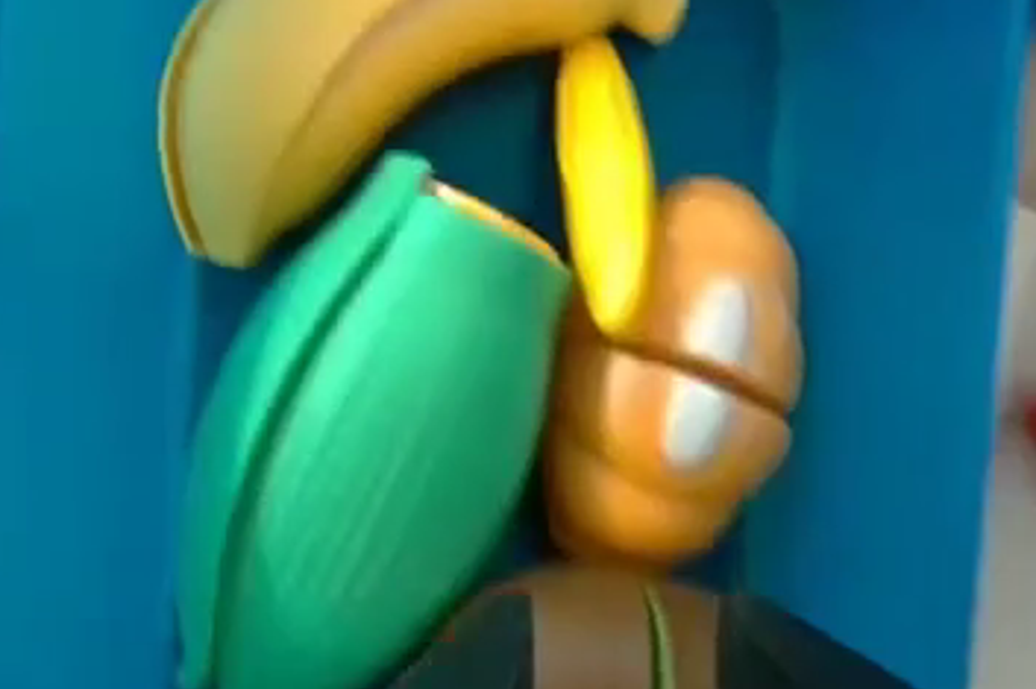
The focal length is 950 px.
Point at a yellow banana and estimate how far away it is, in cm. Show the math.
Pixel: (603, 153)
Edge pixels: (565, 190), (652, 181)
Size in pixels = √((652 − 565)² + (190 − 181)²) = 87 px
Real size ≈ 1.5 cm
Depth = focal length × real size ÷ size in pixels = 950 × 1.5 ÷ 87 = 16.4 cm
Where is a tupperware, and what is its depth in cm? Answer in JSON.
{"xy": [832, 80], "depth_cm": 17.2}
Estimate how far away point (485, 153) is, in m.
0.178
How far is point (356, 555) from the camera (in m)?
0.140
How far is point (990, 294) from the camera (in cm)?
12.7
